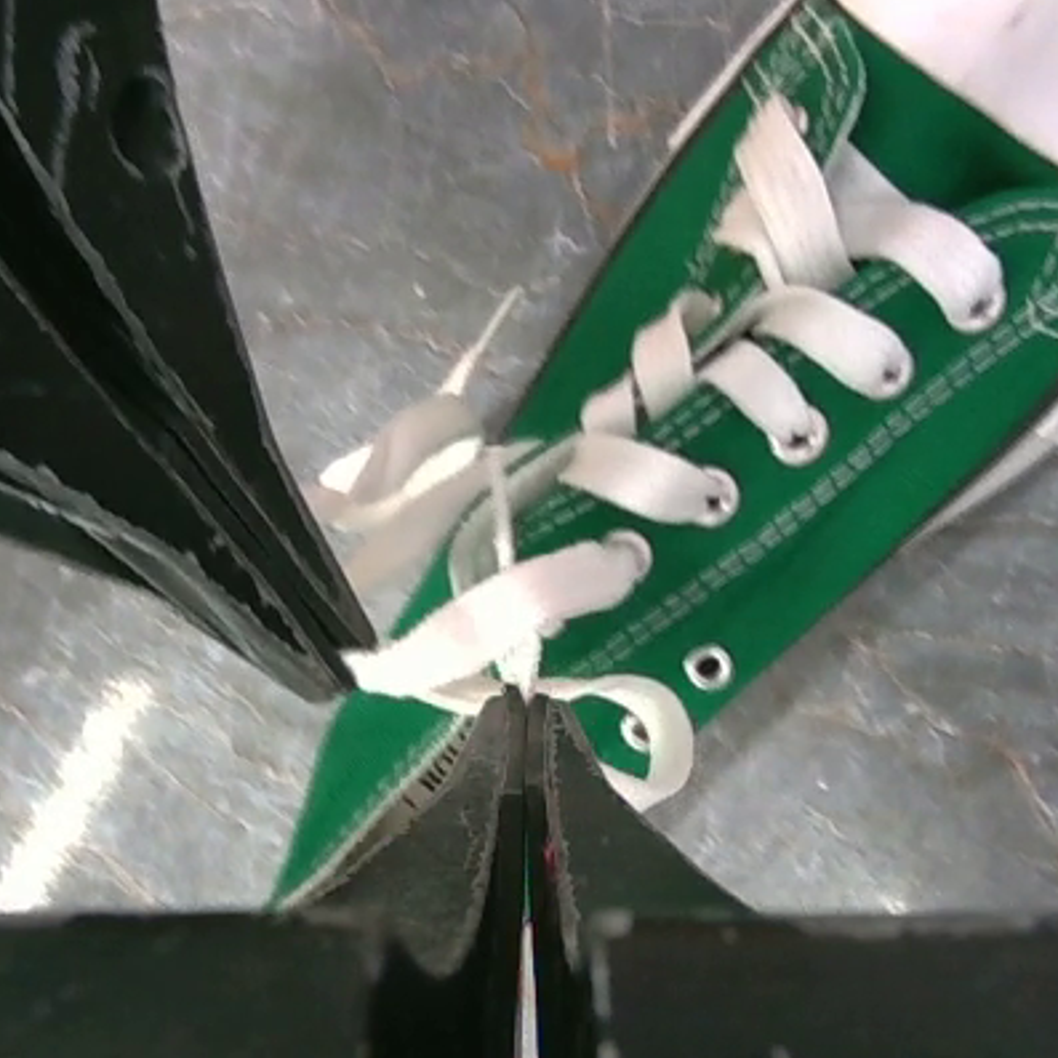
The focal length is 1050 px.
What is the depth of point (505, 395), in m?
0.247
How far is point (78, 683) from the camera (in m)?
0.311
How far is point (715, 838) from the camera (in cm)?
23.3
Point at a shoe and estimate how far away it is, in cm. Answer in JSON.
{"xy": [984, 163], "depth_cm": 16.2}
